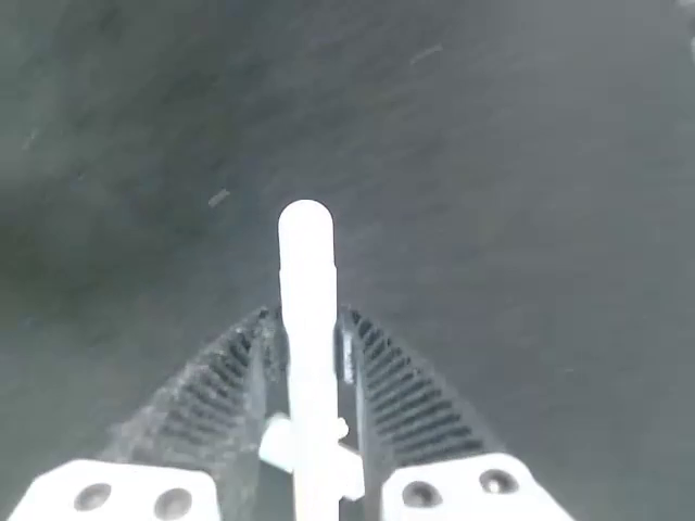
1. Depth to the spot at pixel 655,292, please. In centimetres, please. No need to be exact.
~33 cm
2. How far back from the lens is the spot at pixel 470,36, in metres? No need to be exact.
~0.30 m
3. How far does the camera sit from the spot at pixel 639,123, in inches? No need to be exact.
~13 in
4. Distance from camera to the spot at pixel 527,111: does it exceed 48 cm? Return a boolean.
false
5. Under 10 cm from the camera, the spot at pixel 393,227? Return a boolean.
false
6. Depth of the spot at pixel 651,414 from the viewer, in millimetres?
~318 mm
